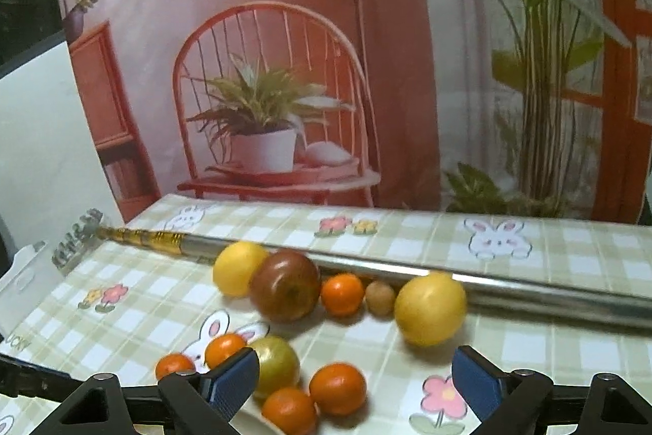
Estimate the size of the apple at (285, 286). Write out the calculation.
True size ≈ 6.3 cm
Edge pixels: (263, 316), (308, 259)
Apparent size = √((308 - 263)² + (316 - 259)²) = 73 px
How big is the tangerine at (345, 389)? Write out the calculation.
True size ≈ 3.9 cm
Edge pixels: (308, 389), (366, 389)
Apparent size = 366 - 308 = 58 px
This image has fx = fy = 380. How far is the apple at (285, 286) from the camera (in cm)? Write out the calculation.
Distance from the camera = focal length · true size / apparent size = 380 · 6.3 / 73 = 32.8 cm
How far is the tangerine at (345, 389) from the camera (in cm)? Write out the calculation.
Distance from the camera = focal length · true size / apparent size = 380 · 3.9 / 58 = 25.6 cm
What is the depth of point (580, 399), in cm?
8.4
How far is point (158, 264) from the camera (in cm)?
45.4
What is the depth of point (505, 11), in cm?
44.4
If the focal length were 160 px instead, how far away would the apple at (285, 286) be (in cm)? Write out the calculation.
Distance from the camera = focal length · true size / apparent size = 160 · 6.3 / 73 = 13.8 cm
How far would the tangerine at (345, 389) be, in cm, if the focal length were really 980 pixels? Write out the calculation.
Distance from the camera = focal length · true size / apparent size = 980 · 3.9 / 58 = 65.9 cm
